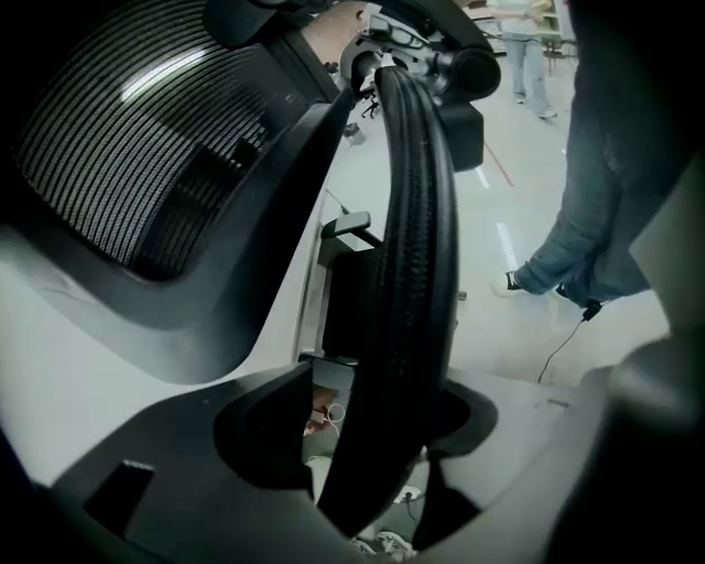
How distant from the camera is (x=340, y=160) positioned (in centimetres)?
221.2

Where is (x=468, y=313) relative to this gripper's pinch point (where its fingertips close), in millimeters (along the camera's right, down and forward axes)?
(667, 140, 755)

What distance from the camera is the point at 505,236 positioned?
85.1cm

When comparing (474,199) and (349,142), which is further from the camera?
(349,142)

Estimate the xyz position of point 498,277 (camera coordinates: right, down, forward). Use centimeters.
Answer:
(85.8, -2.3, 81.3)

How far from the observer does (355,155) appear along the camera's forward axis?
205.9 centimetres

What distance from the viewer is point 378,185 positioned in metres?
1.61

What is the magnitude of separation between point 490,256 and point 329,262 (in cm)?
106.1

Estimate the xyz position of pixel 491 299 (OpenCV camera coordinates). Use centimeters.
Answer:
(80.7, 10.7, 81.5)

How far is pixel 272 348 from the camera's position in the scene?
0.52 m

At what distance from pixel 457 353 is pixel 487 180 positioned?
4.346ft

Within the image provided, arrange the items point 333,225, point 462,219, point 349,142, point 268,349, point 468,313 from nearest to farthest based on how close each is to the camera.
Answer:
1. point 268,349
2. point 333,225
3. point 468,313
4. point 462,219
5. point 349,142

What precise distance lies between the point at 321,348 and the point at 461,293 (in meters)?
0.93

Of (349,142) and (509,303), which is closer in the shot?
(509,303)

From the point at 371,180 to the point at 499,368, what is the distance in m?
1.99

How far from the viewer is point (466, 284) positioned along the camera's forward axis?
0.92 meters

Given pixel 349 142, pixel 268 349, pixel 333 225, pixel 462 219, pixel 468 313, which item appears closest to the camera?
pixel 268 349

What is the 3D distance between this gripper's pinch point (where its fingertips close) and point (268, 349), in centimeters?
53.5

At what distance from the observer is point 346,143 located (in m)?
2.20

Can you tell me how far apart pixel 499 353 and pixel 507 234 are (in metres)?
0.75

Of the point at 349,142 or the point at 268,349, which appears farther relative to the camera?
the point at 349,142

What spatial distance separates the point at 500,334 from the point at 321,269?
119.4 centimetres

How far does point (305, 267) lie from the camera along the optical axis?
66.4cm

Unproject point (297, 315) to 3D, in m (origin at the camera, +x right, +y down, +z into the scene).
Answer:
(-0.214, 0.131, 0.602)

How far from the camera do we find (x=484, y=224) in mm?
950

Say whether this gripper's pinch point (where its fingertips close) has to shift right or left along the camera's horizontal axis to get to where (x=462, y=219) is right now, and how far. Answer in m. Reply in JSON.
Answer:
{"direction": "right", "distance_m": 0.775}

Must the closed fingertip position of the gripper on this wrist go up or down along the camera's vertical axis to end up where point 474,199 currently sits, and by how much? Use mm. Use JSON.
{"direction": "up", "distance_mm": 670}
